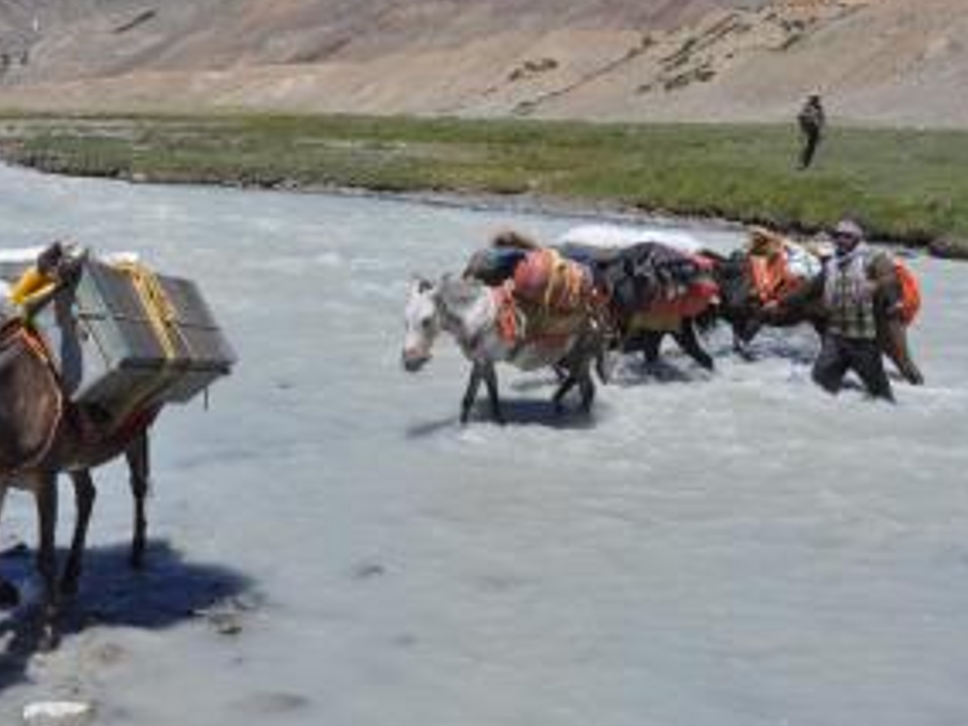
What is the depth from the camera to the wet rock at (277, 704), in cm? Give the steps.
Opposite edges: (246, 702), (309, 702)
Actual span parallel to the image plane ≈ 32.9 cm
Span in pixels = 309 − 246 = 63 px
Focal length ≈ 1530 px
Distance = focal length × actual span / span in pixels = 1530 × 32.9 / 63 = 799.0 cm
